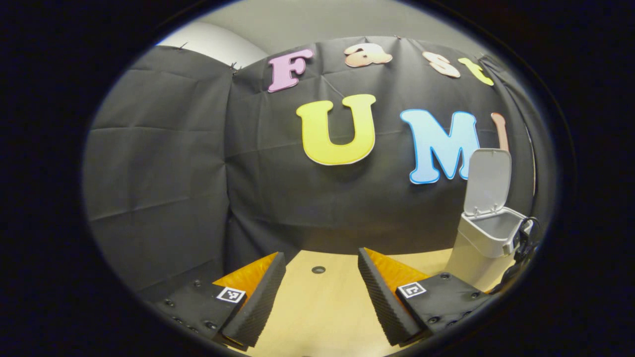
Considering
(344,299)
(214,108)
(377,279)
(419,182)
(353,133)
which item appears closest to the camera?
(377,279)

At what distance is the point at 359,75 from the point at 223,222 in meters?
1.113

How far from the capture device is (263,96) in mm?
750

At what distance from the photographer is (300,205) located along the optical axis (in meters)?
0.693

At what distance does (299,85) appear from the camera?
0.691 m

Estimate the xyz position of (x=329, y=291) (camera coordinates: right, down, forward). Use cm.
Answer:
(4.4, 42.5, 42.5)

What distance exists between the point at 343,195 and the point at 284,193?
0.875ft

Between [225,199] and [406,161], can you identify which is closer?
[406,161]

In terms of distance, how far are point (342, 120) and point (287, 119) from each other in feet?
0.884

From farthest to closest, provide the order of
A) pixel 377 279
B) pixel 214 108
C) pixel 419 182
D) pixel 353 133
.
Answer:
pixel 214 108 → pixel 353 133 → pixel 419 182 → pixel 377 279

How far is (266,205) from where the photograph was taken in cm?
75.0

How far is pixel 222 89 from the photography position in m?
0.725

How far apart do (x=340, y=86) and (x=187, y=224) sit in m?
1.029

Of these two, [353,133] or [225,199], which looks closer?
[353,133]

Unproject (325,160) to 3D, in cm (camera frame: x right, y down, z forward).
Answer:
(3.6, -10.0, 64.0)

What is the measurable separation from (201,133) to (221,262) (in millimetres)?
786

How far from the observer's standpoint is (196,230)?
1.837 ft

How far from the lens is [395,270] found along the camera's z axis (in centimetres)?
9.1

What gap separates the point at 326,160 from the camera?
2.096ft

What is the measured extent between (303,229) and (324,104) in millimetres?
655

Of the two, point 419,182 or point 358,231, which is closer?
point 419,182

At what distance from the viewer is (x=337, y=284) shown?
1.503 ft

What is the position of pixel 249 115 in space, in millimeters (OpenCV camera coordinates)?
(-379, -428, 761)
